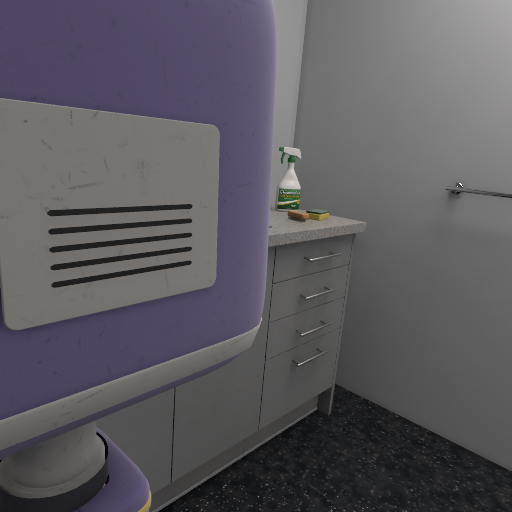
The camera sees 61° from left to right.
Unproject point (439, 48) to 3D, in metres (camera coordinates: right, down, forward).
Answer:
(0.731, -0.826, 1.717)

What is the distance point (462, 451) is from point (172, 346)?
1.853 metres

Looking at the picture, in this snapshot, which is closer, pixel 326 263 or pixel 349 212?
pixel 326 263

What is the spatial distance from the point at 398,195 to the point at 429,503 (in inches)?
47.47

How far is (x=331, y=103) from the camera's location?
82.03 inches

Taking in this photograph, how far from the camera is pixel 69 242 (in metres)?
0.315

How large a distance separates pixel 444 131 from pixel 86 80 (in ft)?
5.668

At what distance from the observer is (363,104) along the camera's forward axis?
1.970 m

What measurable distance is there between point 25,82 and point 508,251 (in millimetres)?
1754

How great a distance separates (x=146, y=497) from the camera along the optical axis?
0.547 meters

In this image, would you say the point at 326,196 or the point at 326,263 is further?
the point at 326,196

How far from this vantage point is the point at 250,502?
1.464 meters

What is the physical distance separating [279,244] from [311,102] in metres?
1.094

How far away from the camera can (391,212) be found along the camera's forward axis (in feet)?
6.365

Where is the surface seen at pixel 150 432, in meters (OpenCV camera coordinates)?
(-0.296, 0.495, 1.210)

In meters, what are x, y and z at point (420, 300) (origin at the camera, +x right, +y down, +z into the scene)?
(0.724, 0.196, 1.897)

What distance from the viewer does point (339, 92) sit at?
2.047 meters

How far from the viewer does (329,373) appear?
190.3 cm

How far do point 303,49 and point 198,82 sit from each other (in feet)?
6.587

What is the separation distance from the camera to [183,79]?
364mm

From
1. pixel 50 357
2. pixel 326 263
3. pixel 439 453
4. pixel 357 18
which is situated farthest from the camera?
pixel 357 18

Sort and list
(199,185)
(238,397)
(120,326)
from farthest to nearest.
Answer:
1. (238,397)
2. (199,185)
3. (120,326)

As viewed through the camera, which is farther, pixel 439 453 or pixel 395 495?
pixel 439 453
